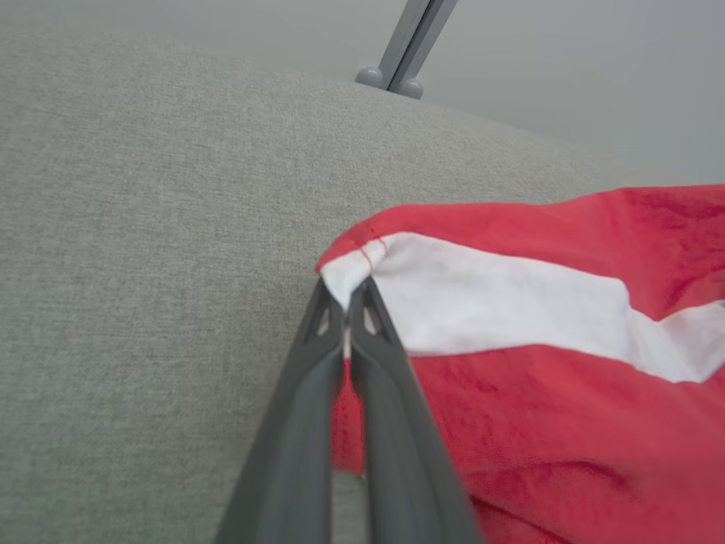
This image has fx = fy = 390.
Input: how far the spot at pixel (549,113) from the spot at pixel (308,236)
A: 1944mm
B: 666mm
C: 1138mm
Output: B
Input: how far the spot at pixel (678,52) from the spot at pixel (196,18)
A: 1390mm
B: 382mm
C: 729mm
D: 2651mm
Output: C
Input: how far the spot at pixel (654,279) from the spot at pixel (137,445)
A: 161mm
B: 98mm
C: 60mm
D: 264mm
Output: D
